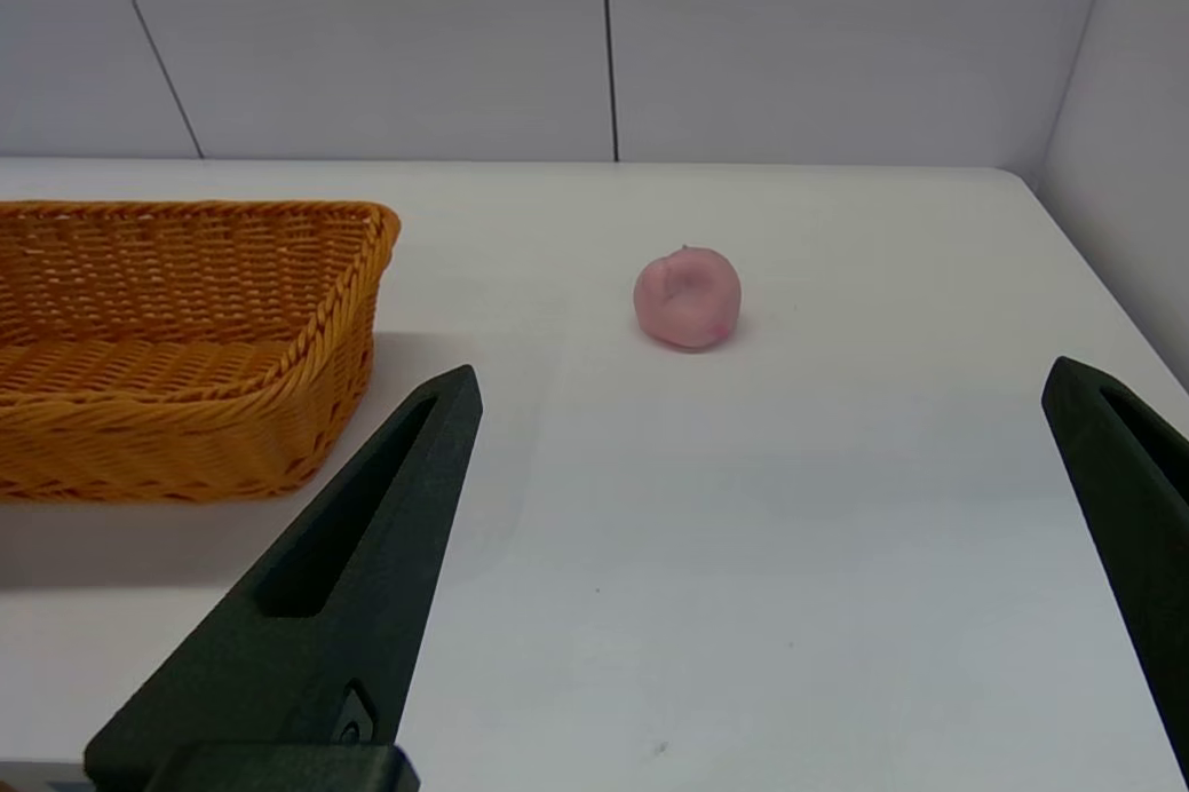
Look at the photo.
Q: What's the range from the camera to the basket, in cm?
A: 45.6
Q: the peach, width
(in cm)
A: 6.7
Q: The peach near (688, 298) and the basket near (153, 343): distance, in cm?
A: 33.4
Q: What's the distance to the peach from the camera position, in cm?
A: 45.0
